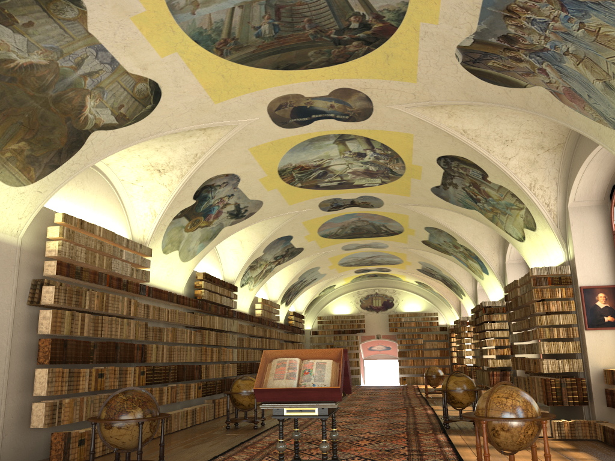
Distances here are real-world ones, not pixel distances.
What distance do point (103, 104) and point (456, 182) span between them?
9.77 meters

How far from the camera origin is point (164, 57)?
9.46m

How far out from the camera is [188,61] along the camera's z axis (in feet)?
32.1

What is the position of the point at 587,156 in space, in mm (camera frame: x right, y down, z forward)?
(5931, -1787, 11296)

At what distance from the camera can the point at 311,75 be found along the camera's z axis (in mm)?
10924

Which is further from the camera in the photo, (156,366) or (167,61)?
(156,366)

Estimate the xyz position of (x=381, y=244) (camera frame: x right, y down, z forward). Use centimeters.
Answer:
(374, 18, 2705)

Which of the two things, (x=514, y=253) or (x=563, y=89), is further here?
(x=514, y=253)

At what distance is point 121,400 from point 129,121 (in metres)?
5.44

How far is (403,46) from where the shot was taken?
9.56 metres

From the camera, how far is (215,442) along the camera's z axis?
40.4 feet

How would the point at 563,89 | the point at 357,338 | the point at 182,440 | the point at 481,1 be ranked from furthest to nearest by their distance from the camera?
the point at 357,338 → the point at 182,440 → the point at 563,89 → the point at 481,1

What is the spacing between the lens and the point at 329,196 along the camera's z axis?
18.9 m

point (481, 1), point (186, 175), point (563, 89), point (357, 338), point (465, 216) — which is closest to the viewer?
point (481, 1)

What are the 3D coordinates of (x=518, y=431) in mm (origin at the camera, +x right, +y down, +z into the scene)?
(2853, 2587, 7217)

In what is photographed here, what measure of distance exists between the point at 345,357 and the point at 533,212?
742 cm

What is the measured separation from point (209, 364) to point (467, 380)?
8.84 m

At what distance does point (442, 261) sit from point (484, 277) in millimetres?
5128

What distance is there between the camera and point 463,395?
1367cm

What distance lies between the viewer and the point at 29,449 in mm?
10176

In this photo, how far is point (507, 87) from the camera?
9.56 metres

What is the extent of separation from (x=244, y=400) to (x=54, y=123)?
8702 millimetres
